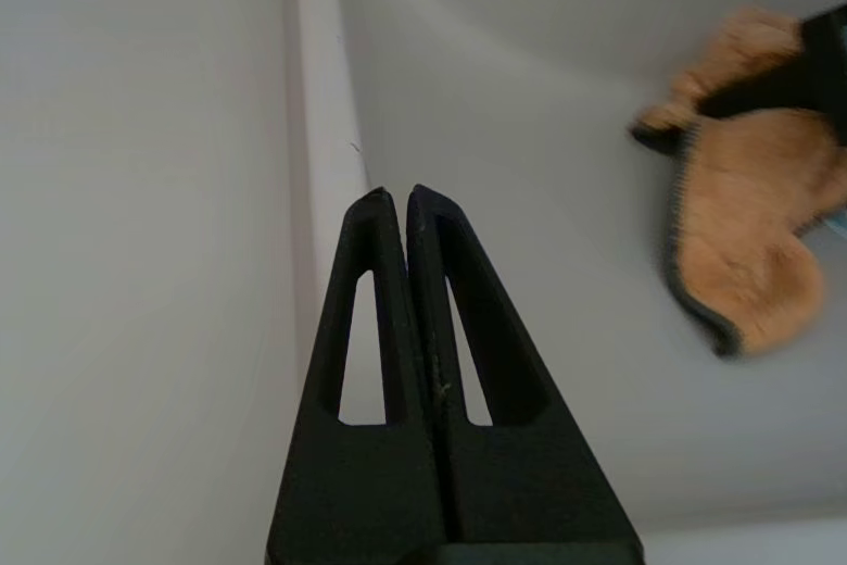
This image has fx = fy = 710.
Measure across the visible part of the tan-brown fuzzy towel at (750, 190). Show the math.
True size ≈ 13.4 cm
Edge pixels: (690, 67), (813, 318)
Apparent size = sqrt((813 - 690)^2 + (318 - 67)^2) = 280 px
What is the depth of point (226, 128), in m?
0.307
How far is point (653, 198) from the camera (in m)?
0.368
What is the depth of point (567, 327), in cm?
31.4
